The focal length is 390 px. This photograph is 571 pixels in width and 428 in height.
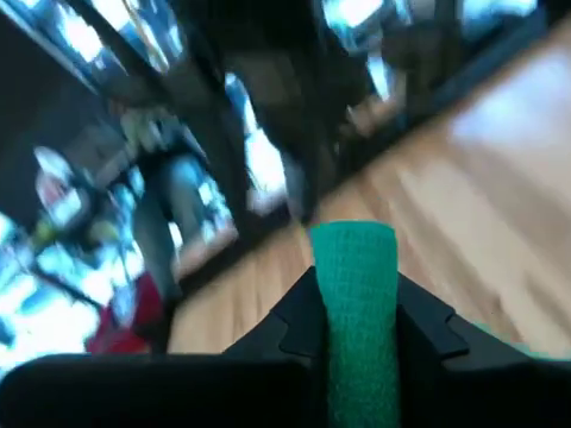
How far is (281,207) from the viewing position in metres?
0.640

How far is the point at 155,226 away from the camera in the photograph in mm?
2429

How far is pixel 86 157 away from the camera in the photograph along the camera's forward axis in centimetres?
216.9

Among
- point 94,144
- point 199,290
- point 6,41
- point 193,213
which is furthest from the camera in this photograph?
point 6,41

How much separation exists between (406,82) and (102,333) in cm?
275.2

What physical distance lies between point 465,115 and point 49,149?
355.5 centimetres

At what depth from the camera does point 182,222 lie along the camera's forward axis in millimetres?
2414

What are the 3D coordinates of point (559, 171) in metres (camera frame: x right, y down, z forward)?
(0.256, -0.039, 0.344)

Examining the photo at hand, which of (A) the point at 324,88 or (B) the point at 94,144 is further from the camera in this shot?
(B) the point at 94,144

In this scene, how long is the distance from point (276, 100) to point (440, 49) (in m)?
0.077

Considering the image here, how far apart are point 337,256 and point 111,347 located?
2.533 meters

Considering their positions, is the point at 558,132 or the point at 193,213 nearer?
the point at 558,132

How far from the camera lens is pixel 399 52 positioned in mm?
171

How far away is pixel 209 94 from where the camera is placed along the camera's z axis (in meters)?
0.190

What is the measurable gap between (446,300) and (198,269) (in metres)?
0.480

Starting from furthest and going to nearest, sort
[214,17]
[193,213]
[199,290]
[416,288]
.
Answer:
[193,213] > [199,290] > [214,17] > [416,288]

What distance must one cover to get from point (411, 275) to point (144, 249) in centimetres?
225.1

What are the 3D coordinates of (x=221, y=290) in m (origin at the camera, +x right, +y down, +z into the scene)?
(-0.103, 0.125, 0.630)

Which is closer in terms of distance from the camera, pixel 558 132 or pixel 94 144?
pixel 558 132

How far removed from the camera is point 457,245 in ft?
1.216

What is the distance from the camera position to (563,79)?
41.6 cm

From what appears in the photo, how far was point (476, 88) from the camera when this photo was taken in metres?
0.516

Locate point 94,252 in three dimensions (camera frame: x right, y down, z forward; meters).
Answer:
(-1.633, 0.333, 3.365)
